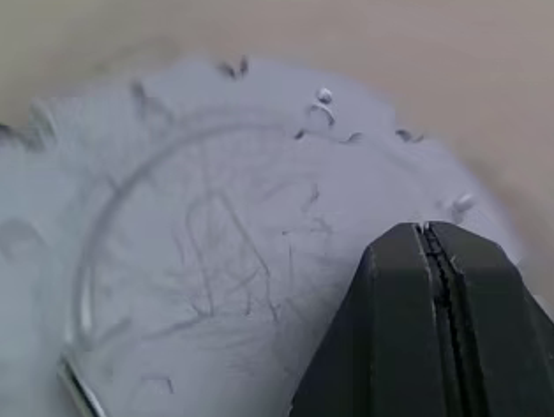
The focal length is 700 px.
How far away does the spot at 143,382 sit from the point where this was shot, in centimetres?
It's roughly 9.3 centimetres from the lens.

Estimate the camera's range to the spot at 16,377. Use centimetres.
Looks like 9.2 centimetres.

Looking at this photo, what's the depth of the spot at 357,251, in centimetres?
10.7 centimetres.

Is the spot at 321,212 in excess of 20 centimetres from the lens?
no

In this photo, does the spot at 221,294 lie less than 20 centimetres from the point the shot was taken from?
yes

